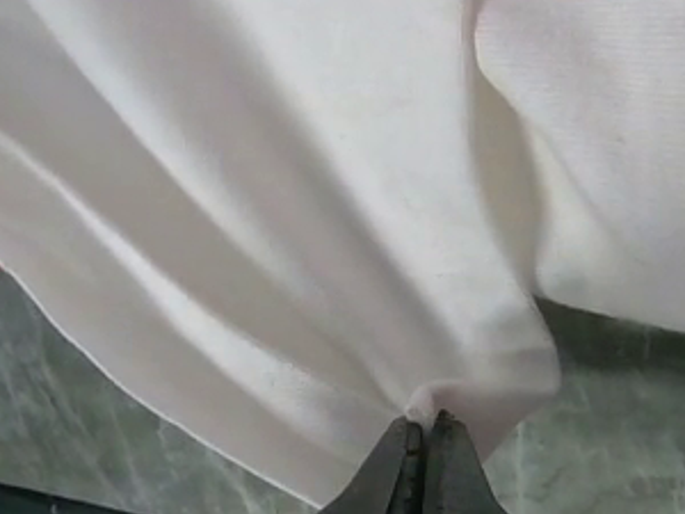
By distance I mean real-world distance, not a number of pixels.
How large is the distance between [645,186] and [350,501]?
0.164 feet

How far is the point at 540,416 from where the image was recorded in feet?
0.55

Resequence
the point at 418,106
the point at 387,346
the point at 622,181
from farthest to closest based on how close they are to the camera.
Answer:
the point at 387,346 → the point at 418,106 → the point at 622,181

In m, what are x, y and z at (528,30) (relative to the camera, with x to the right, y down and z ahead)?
(0.023, -0.027, 0.109)

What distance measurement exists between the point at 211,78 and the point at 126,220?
0.04m

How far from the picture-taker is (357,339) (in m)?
0.16

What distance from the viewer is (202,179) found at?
6.82 inches

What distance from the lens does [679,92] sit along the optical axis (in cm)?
9.4

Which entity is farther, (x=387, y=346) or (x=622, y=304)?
(x=387, y=346)

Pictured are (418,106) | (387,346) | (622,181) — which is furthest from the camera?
(387,346)

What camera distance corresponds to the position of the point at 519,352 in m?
0.15

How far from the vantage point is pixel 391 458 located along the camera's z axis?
120mm

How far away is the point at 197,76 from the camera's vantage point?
6.60 inches

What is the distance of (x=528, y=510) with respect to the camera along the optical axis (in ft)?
0.61

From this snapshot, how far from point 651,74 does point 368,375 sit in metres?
0.09

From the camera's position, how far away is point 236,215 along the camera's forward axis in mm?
171

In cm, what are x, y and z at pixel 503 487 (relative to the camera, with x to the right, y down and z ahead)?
(3.4, 4.9, 18.7)

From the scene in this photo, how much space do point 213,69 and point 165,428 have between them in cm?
14.7

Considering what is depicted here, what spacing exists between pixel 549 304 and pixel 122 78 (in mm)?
90

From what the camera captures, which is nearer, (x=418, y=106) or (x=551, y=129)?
(x=551, y=129)

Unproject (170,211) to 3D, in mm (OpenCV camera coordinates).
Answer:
(-34, -9, 186)
